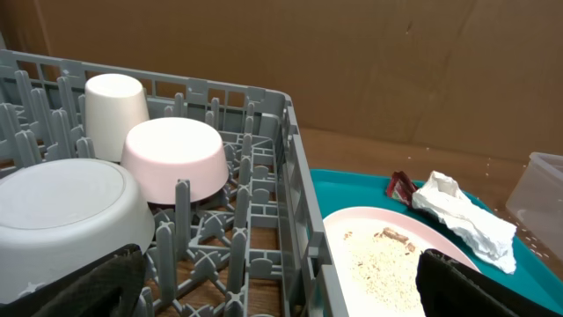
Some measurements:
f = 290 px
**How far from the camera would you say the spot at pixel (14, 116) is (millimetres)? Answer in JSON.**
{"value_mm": 323}

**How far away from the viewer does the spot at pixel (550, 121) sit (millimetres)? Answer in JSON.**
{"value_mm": 620}

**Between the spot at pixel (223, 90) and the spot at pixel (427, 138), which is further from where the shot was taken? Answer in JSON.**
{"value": "spot at pixel (427, 138)"}

